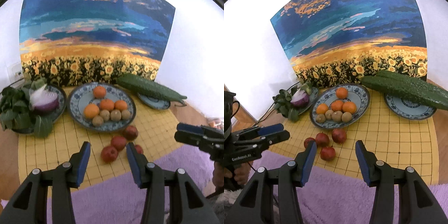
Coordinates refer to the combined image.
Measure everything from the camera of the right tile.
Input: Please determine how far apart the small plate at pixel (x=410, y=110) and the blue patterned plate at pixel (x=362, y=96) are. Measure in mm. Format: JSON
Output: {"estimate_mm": 135}
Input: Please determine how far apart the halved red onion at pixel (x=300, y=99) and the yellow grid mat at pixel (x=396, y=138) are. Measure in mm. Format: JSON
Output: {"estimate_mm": 284}
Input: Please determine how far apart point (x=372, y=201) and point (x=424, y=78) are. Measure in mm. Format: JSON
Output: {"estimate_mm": 341}
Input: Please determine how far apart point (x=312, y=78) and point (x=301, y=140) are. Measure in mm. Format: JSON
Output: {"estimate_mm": 252}
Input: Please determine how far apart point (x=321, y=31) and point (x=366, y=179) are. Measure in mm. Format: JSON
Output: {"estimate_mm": 362}
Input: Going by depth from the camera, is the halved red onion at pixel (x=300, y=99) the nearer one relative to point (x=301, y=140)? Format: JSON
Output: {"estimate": false}
